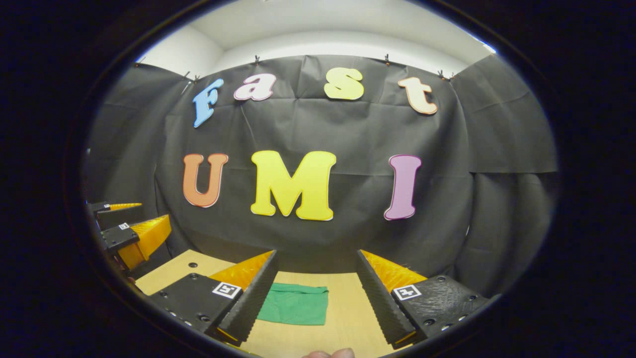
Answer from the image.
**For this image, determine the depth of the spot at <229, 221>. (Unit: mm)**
367 millimetres

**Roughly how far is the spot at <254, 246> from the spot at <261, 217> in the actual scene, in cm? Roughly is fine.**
11 centimetres

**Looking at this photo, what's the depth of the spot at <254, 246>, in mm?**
375 millimetres

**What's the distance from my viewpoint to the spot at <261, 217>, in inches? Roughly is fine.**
14 inches

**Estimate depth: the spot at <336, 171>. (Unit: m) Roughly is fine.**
0.34 metres

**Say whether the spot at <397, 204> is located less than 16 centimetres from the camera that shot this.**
No

